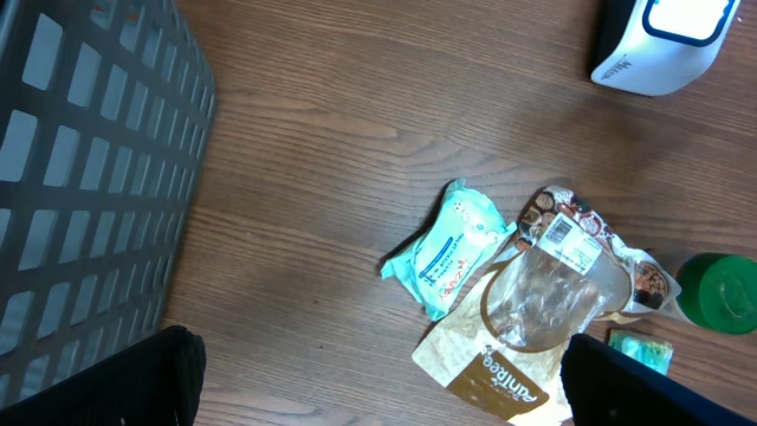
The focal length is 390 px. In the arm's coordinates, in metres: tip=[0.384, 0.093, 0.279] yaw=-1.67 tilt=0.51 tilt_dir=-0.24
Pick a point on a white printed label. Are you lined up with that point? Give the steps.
White printed label: pixel (565, 241)
Spot straight below the gripper: (355, 262)
Error right in the picture ~ 0.192 m
Error up in the picture ~ 0.022 m
Picture right, in the arm's axes = (cos(yaw), sin(yaw)) = (cos(-1.67), sin(-1.67)) = (-0.099, -0.995)
Picture up, in the arm's axes = (-sin(yaw), cos(yaw)) = (0.995, -0.099)
Move = error right * picture right + error up * picture up = 0.192 * (-0.099, -0.995) + 0.022 * (0.995, -0.099) = (0.003, -0.193) m
Goal = tip + move = (0.384, 0.093) + (0.003, -0.193) = (0.387, -0.100) m
Distance to move = sqrt(0.003**2 + (-0.193)**2) = 0.193 m
Lined up (within 0.02 m)? 0.193 >= 0.02, so no
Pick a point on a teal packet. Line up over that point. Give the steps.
Teal packet: pixel (434, 264)
Spot straight below the gripper: (355, 262)
Error right in the picture ~ 0.071 m
Error up in the picture ~ 0.000 m
Picture right, in the arm's axes = (cos(yaw), sin(yaw)) = (cos(-1.67), sin(-1.67)) = (-0.099, -0.995)
Picture up, in the arm's axes = (-sin(yaw), cos(yaw)) = (0.995, -0.099)
Move = error right * picture right + error up * picture up = 0.071 * (-0.099, -0.995) + 0.000 * (0.995, -0.099) = (-0.007, -0.071) m
Goal = tip + move = (0.384, 0.093) + (-0.007, -0.071) = (0.377, 0.022) m
Distance to move = sqrt((-0.007)**2 + (-0.071)**2) = 0.071 m
Lined up before moving (within 0.02 m)? 0.071 >= 0.02, so no
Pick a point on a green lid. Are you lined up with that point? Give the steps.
Green lid: pixel (724, 297)
Spot straight below the gripper: (355, 262)
Error right in the picture ~ 0.303 m
Error up in the picture ~ -0.021 m
Picture right, in the arm's axes = (cos(yaw), sin(yaw)) = (cos(-1.67), sin(-1.67)) = (-0.099, -0.995)
Picture up, in the arm's axes = (-sin(yaw), cos(yaw)) = (0.995, -0.099)
Move = error right * picture right + error up * picture up = 0.303 * (-0.099, -0.995) + (-0.021) * (0.995, -0.099) = (-0.051, -0.299) m
Goal = tip + move = (0.384, 0.093) + (-0.051, -0.299) = (0.333, -0.206) m
Distance to move = sqrt((-0.051)**2 + (-0.299)**2) = 0.303 m
Lined up (within 0.02 m)? 0.303 >= 0.02, so no
